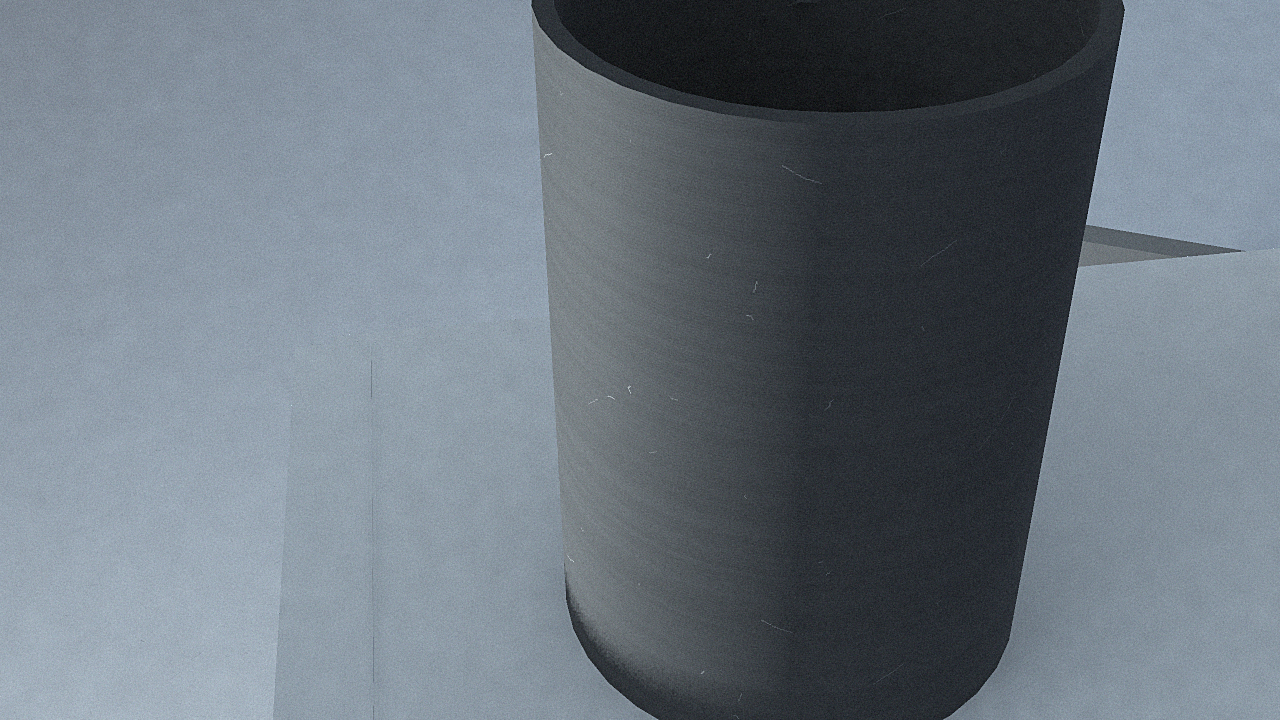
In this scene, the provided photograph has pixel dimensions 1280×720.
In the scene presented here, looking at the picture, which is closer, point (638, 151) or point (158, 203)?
point (638, 151)

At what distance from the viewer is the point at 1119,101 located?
2981mm

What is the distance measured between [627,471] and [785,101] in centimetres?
7.5

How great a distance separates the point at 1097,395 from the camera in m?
0.32

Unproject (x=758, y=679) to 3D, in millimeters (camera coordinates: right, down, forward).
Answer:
(18, 49, 237)

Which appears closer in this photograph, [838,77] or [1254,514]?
[838,77]

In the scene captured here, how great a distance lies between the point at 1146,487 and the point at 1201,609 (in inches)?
1.27

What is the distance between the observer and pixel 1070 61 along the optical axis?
19.2 centimetres

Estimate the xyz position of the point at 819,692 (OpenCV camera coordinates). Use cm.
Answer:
(2.8, 5.1, 23.7)

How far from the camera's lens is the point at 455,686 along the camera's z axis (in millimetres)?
259

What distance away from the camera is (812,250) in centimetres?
19.0

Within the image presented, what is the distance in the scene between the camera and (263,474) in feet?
6.98

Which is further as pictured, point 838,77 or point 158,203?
point 158,203

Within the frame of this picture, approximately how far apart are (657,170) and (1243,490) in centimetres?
16.1

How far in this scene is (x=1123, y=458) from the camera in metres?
0.30

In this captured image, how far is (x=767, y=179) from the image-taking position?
7.28 inches

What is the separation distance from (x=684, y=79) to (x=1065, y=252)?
0.246 feet
